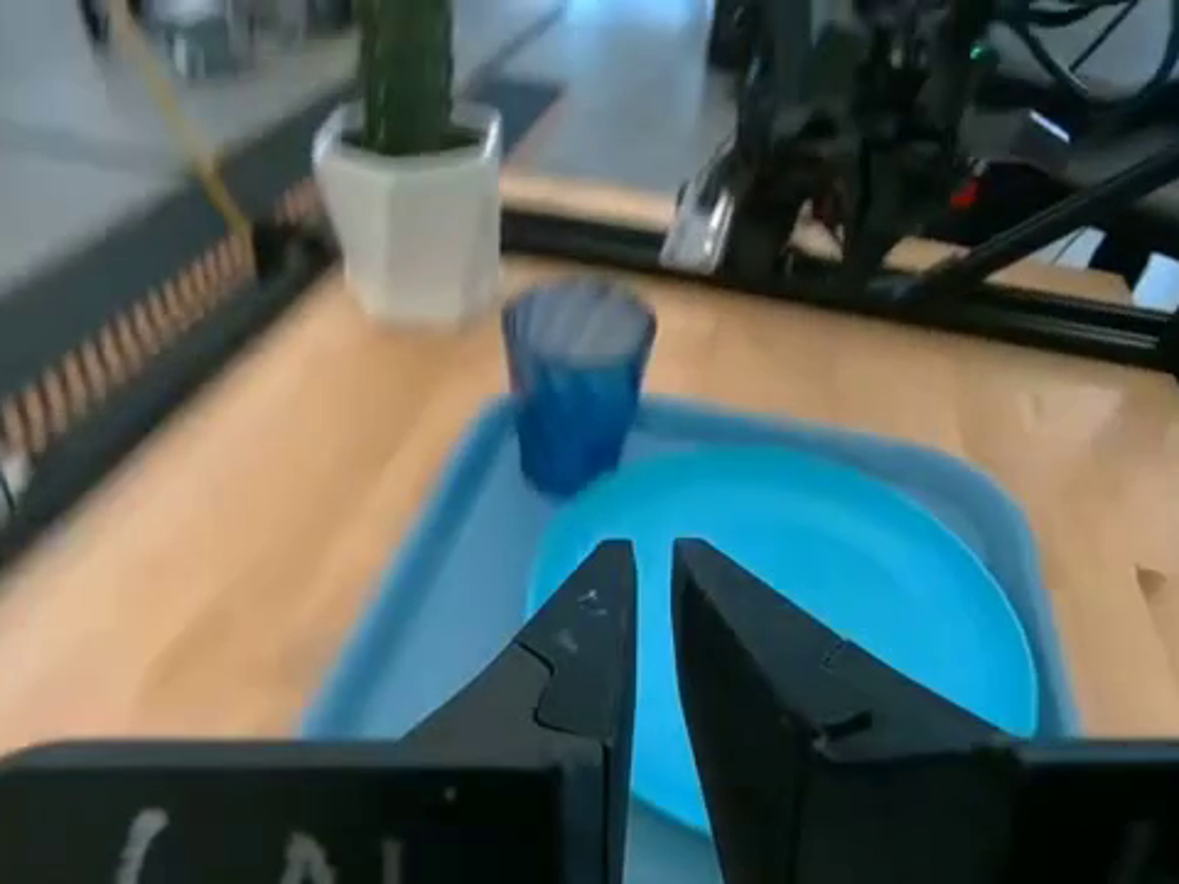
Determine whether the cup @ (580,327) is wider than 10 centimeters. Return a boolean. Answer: false
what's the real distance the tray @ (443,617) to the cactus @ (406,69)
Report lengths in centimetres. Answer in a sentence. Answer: As the crow flies, the tray @ (443,617) to the cactus @ (406,69) is 37.4 centimeters.
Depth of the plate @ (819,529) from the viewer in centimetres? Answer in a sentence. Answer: Looking through the camera, the plate @ (819,529) is about 47.2 centimeters away.
